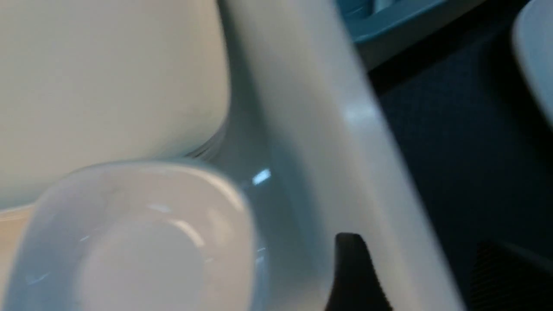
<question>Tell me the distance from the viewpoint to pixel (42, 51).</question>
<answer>28.5 centimeters.</answer>
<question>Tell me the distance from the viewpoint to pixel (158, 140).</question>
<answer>27.0 centimeters.</answer>
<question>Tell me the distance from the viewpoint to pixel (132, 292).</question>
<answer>21.5 centimeters.</answer>
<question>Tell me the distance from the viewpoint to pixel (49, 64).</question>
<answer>28.3 centimeters.</answer>
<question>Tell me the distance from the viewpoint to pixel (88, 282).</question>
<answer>21.5 centimeters.</answer>
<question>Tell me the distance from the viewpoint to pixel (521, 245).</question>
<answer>31.0 centimeters.</answer>
